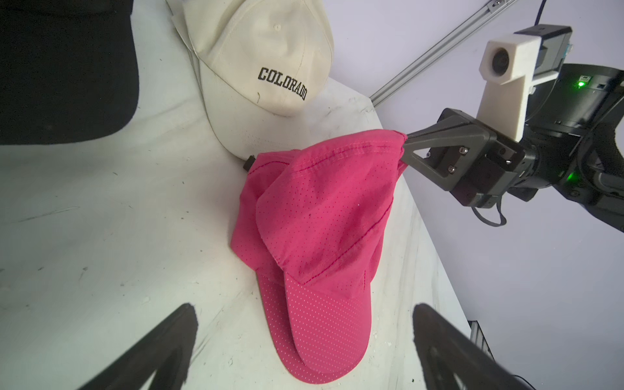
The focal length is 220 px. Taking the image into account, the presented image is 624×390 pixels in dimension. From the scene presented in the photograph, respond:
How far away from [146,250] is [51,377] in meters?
0.077

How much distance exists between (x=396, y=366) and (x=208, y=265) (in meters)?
0.318

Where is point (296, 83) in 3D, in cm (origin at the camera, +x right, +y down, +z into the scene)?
(-1.5, -13.7, 29.4)

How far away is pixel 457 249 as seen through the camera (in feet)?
2.210

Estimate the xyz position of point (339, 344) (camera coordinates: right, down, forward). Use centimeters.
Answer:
(3.7, 16.2, 24.9)

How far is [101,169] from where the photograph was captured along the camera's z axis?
17.3 centimetres

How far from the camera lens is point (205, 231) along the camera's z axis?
210 mm

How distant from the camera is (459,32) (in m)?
0.607

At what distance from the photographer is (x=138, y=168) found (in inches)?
7.52

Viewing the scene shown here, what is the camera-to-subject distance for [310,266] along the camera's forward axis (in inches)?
7.87

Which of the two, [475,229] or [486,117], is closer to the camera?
[486,117]

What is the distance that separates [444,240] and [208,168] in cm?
72.7

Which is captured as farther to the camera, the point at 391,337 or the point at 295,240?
the point at 391,337

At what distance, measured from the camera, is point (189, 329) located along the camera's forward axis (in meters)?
0.089

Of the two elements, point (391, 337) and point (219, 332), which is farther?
point (391, 337)

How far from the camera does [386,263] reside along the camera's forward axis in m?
0.419

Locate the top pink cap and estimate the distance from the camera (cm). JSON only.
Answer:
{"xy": [323, 215], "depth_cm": 18.2}
